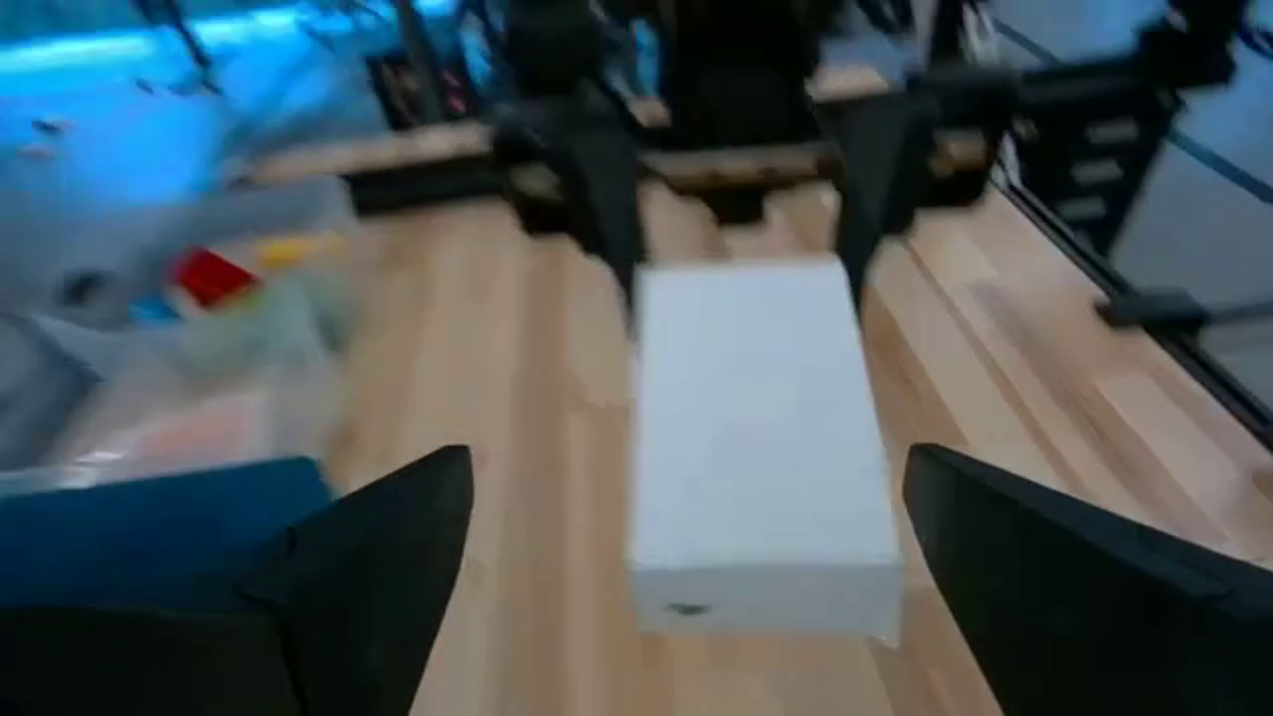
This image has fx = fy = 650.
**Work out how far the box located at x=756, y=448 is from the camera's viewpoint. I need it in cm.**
15.4 cm

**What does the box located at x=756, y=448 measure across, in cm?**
5.9 cm

